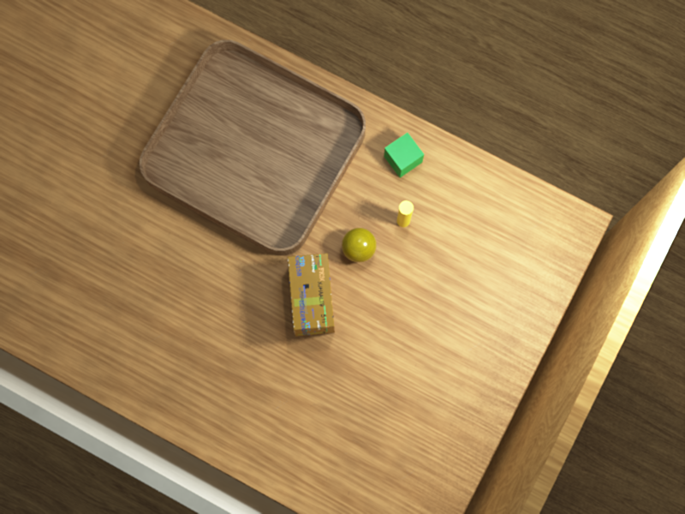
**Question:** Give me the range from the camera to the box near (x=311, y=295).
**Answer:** about 1.72 m

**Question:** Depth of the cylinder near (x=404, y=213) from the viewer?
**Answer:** about 1.73 m

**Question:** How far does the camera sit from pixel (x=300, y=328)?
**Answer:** about 1.71 m

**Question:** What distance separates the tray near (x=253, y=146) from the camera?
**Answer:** about 1.85 m

